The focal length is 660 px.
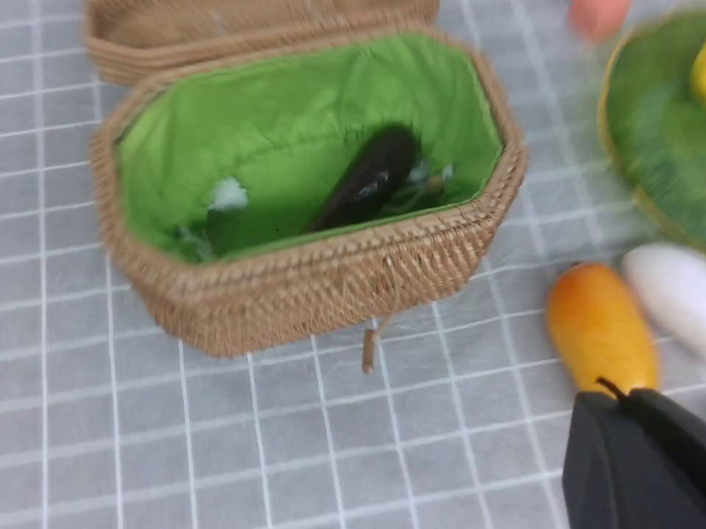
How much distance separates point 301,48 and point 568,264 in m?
0.26

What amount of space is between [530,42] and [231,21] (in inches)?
10.64

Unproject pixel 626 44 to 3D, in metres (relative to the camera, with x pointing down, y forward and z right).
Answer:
(-0.189, 0.574, 0.235)

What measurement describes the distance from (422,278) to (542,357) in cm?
11.6

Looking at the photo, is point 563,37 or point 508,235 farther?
point 563,37

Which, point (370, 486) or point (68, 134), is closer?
point (370, 486)

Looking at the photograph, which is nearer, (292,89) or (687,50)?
(292,89)

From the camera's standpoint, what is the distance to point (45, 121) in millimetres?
573

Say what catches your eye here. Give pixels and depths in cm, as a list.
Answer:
- mango (599,326): 45.3 cm

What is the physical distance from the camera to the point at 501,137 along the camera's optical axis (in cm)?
42.6

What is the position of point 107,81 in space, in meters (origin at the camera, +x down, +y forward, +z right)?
(-0.157, 0.574, -0.210)

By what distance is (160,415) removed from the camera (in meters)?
0.47

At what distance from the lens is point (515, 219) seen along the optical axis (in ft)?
1.77

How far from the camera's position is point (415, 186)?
50.3 centimetres

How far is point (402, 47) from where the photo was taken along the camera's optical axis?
0.46m

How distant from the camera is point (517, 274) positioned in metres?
0.52

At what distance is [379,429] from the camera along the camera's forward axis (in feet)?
1.54

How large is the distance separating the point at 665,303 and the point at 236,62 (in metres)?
0.34
